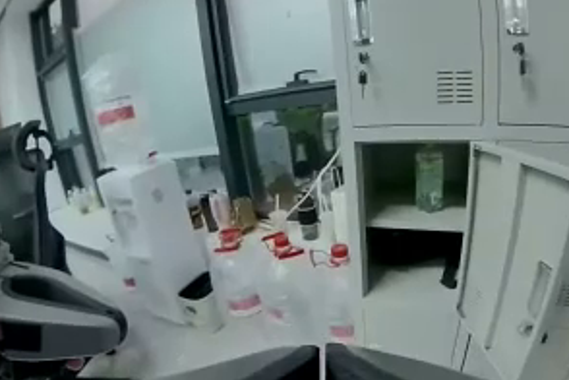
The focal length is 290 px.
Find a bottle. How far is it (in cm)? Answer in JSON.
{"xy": [231, 260], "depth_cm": 129.4}
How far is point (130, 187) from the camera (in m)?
1.205
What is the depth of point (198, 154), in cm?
192.5
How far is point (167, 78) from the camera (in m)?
1.806
